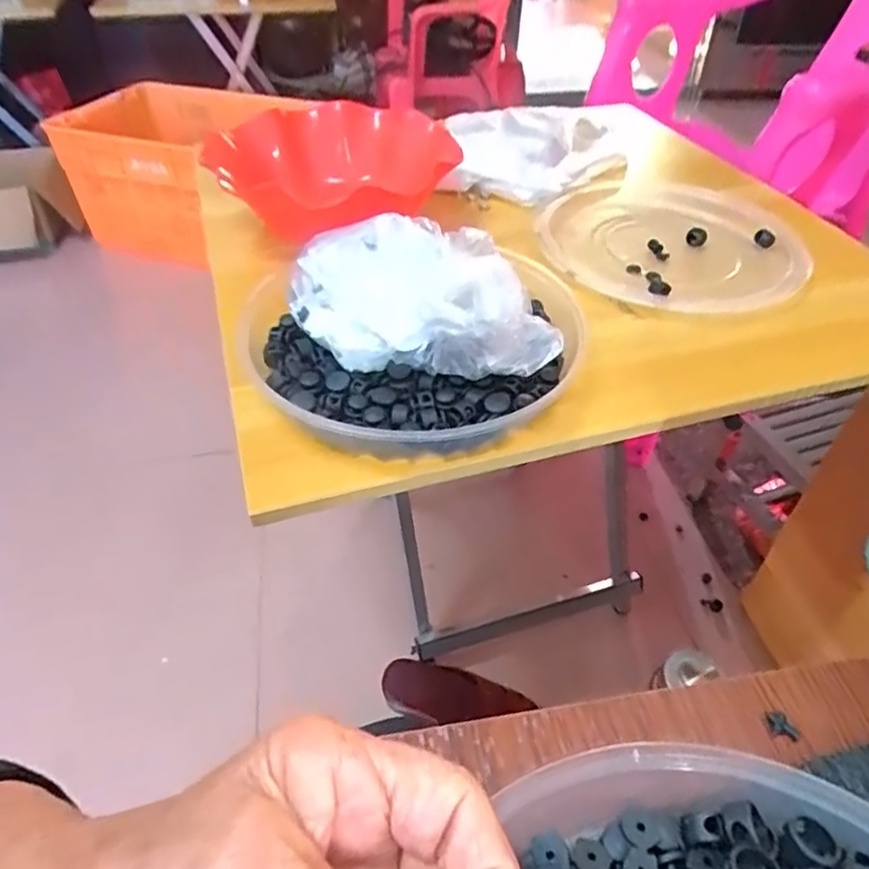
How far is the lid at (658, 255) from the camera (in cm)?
58.8
